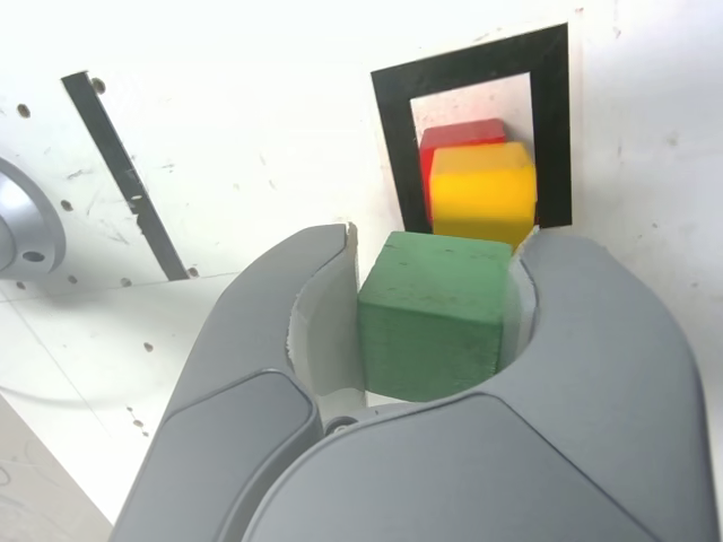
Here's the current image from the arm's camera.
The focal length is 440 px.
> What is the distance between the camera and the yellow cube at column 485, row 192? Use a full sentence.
Relative to the camera, the yellow cube at column 485, row 192 sits at a depth of 17.9 cm.
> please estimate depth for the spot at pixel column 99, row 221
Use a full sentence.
The range from the camera to the spot at pixel column 99, row 221 is 32.3 cm.
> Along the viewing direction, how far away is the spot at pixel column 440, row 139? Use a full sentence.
The spot at pixel column 440, row 139 appears at a camera distance of 21.7 cm.
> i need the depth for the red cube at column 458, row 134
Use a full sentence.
The camera sees the red cube at column 458, row 134 at a depth of 21.8 cm.
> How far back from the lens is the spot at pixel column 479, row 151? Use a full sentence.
The estimated depth of the spot at pixel column 479, row 151 from the camera is 19.5 cm.
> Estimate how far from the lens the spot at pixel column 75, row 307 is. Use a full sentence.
From the lens, the spot at pixel column 75, row 307 is about 37.7 cm away.
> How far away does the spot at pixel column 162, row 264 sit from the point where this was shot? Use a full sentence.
The spot at pixel column 162, row 264 has a depth from the camera of 33.2 cm.
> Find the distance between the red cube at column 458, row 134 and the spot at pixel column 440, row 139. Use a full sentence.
Between the red cube at column 458, row 134 and the spot at pixel column 440, row 139, the distance is 1.0 cm.
